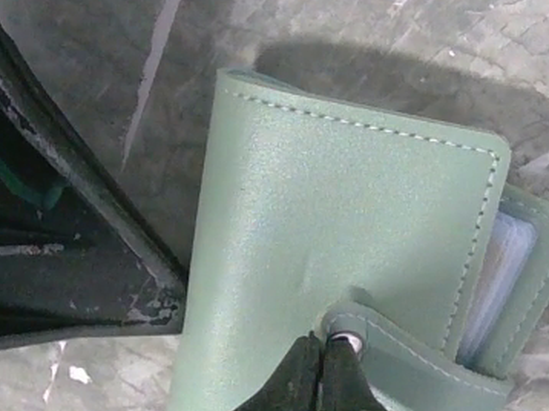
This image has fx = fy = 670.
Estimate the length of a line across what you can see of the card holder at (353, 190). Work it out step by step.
True span: about 8.1 cm
Edge pixels: (193, 256), (530, 307)
Span in pixels = sqrt((530 - 193)^2 + (307 - 256)^2) = 341 px
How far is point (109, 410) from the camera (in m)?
0.21
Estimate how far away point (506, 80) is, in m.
0.14
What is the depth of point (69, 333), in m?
0.16
